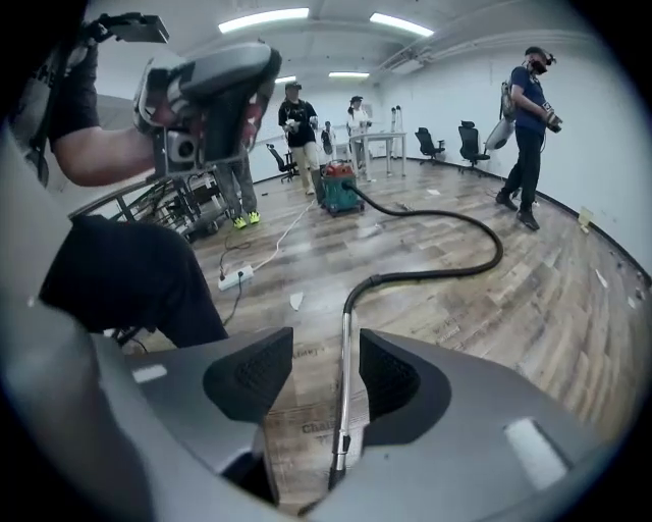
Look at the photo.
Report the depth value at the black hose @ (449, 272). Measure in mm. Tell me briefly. The black hose @ (449, 272) sits about 606 millimetres away.
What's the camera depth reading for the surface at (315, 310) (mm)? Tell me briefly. It's 617 millimetres away.
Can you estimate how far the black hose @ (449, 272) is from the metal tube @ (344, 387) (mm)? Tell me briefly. It's about 644 millimetres.
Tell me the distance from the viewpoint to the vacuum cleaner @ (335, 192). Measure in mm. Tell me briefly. Somewhere near 1277 millimetres.
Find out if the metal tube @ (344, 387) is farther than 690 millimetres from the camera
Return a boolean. False
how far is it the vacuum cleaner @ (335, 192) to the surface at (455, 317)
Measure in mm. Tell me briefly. Around 1202 millimetres.
